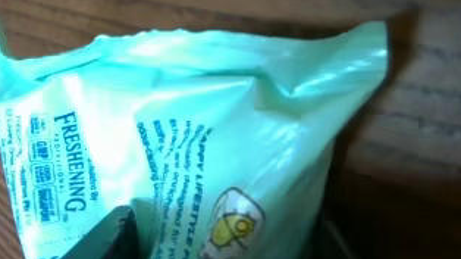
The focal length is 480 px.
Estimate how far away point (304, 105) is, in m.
0.080
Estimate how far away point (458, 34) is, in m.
0.083
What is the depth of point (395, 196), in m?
0.091
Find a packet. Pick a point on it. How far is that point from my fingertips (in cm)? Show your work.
Where the fingertips would meet: at (225, 234), depth: about 9.5 cm
Packet: at (173, 122), depth: about 7.9 cm
Ahead = object depth - fingertip depth = 7.9 - 9.5 = -1.6 cm
Right of the fingertips: about -0.8 cm
Down from the fingertips: about -2.4 cm
Total distance = sqrt(ahead^2 + right^2 + down^2) = sqrt((-1.6)^2 + (-0.8)^2 + (-2.4)^2) = 3.0 cm
